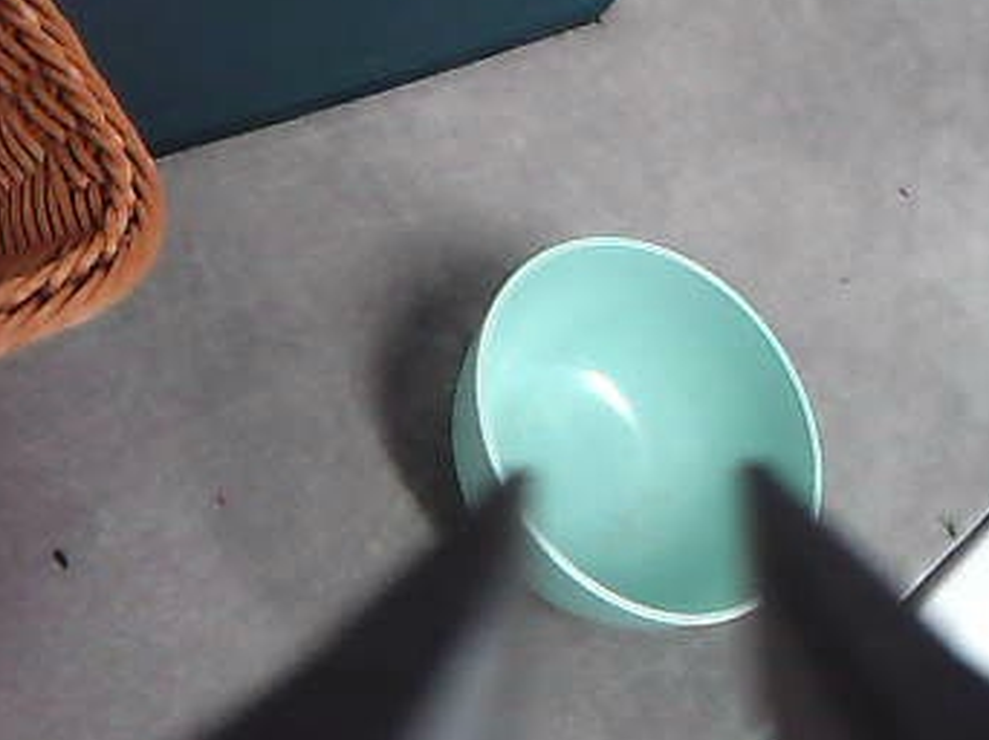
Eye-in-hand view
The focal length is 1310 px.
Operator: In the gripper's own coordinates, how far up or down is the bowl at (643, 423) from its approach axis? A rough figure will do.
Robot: Down 16 centimeters.
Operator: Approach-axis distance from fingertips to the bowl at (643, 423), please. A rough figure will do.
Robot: Roughly 28 centimeters.
